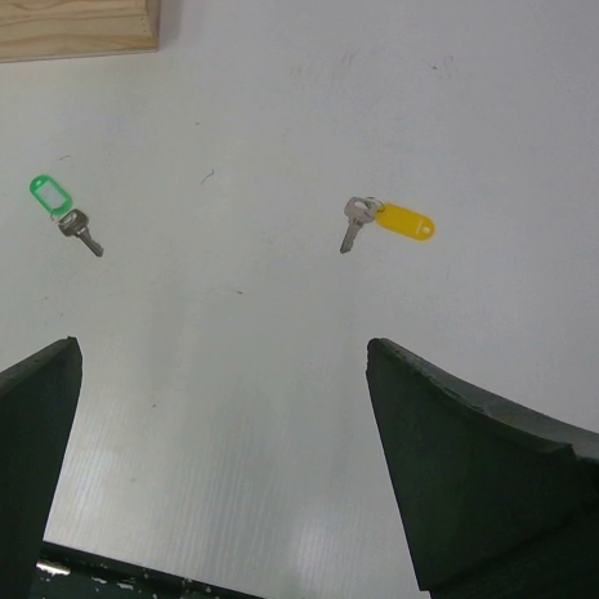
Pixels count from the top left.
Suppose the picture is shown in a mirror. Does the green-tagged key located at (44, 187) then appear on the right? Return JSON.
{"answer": "yes"}

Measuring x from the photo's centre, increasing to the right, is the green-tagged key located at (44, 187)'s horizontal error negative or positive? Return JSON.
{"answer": "negative"}

